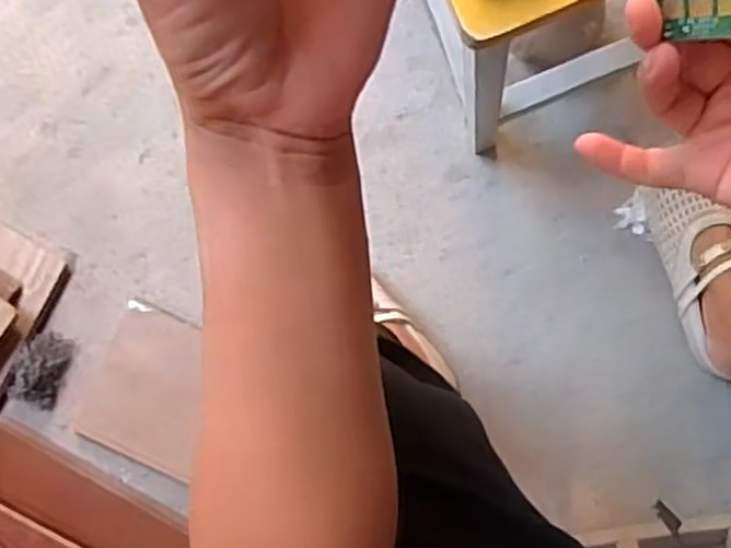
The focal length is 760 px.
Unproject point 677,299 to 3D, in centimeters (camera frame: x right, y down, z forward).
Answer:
(33.7, 2.7, 78.1)

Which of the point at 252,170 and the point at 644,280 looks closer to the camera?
the point at 252,170

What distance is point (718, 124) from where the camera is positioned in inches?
12.81

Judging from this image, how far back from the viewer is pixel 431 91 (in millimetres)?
853

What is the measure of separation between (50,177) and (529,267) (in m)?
0.538

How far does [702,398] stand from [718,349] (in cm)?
9.2

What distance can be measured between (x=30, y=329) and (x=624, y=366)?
2.179 ft

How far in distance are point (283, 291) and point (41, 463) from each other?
75.3 cm

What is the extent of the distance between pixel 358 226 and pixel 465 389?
577mm

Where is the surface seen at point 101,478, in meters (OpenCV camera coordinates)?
(-0.294, 0.239, 0.901)

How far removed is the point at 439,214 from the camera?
86.3 cm

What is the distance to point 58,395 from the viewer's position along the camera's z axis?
0.916m

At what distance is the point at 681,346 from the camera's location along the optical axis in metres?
0.815

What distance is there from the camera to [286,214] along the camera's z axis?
0.285 m

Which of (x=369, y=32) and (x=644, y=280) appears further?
(x=644, y=280)

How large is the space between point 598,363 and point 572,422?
0.075m

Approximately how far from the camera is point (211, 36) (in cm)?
25.2

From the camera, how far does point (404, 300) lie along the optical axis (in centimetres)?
86.4

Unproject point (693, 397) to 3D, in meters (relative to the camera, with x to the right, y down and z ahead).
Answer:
(0.375, 0.140, 0.812)

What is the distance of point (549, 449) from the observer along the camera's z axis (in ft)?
2.779
